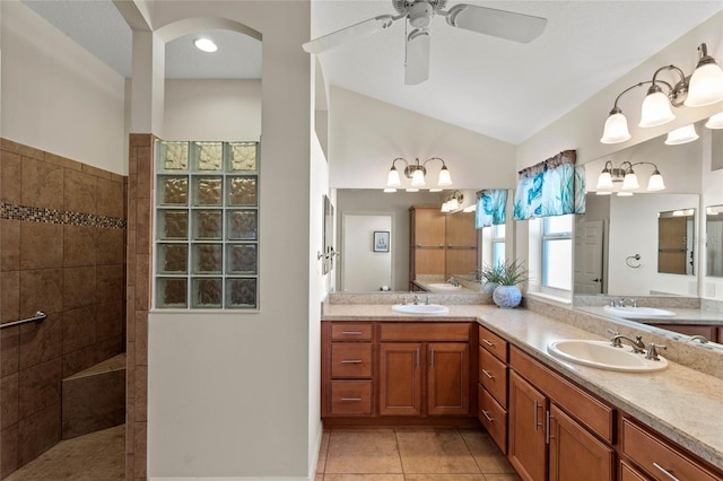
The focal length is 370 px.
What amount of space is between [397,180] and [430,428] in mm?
2088

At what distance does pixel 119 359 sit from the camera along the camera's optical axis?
10.0ft

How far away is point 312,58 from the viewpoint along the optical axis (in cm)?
212

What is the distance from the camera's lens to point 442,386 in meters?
2.78

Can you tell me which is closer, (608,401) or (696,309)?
(608,401)

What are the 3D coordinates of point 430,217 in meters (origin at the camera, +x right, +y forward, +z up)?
(0.66, 3.46, 0.22)

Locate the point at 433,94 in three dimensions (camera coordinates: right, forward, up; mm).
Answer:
(582, 2971, 1188)

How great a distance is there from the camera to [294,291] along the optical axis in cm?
209

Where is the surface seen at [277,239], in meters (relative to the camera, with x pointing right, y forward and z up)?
(-0.48, 2.08, 0.00)

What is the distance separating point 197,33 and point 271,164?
3.90ft

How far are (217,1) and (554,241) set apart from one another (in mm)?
2833

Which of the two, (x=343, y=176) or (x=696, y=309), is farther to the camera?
(x=343, y=176)

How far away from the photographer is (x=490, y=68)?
7.96ft

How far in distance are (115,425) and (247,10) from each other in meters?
3.09

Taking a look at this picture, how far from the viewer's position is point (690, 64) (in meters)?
1.70

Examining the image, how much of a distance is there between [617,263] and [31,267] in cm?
370

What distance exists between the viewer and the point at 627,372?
155cm

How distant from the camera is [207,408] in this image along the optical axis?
6.80 ft

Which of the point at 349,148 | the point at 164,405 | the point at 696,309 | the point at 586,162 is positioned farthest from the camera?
the point at 349,148

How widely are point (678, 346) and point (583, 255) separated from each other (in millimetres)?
852

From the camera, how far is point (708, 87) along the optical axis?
1.48 meters

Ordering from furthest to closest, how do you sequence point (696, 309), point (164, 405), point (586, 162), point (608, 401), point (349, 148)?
1. point (349, 148)
2. point (586, 162)
3. point (164, 405)
4. point (696, 309)
5. point (608, 401)

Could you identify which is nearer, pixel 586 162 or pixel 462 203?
pixel 586 162
